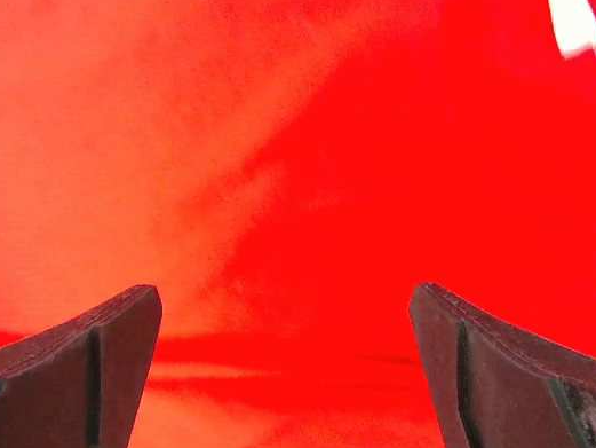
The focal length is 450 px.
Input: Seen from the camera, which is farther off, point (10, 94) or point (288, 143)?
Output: point (10, 94)
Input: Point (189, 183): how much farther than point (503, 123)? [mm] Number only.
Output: 54
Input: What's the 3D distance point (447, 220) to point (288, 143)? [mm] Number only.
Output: 83
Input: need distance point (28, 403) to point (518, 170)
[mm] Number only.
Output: 188
